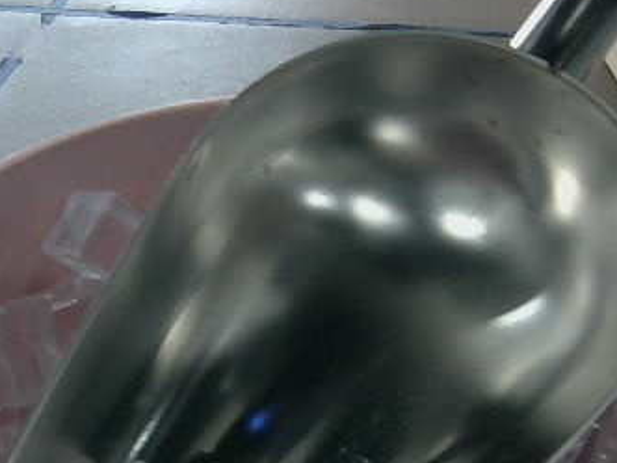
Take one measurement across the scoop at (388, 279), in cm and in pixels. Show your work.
Physical span ≈ 10.3 cm
Endpoints: (222, 111), (558, 451)
Apparent span = √((558 − 222)² + (451 − 111)²) = 478 px
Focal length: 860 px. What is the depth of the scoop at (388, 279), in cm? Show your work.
Depth = focal length × physical span / apparent span = 860 × 10.3 / 478 = 18.5 cm
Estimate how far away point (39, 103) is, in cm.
46.0
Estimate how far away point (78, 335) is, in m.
0.18
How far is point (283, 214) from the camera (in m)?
0.18
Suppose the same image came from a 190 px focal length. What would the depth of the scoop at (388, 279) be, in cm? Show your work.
Depth = focal length × physical span / apparent span = 190 × 10.3 / 478 = 4.1 cm
